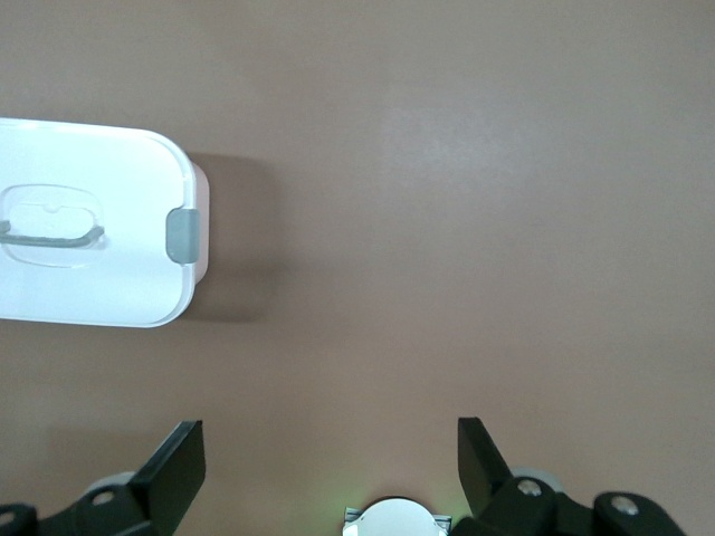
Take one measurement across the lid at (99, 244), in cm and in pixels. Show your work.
Real size ~ 23.5 cm
Endpoints: (99, 126), (99, 324)
Size in pixels = 324 - 126 = 198 px
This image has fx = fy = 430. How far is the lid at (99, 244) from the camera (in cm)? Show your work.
Depth = focal length * real size / size in pixels = 430 * 23.5 / 198 = 51.0 cm
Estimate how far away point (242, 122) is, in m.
0.64
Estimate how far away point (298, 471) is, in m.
0.74
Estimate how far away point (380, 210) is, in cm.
66.2
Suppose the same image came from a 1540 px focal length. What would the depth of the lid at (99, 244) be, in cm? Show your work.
Depth = focal length * real size / size in pixels = 1540 * 23.5 / 198 = 182.8 cm
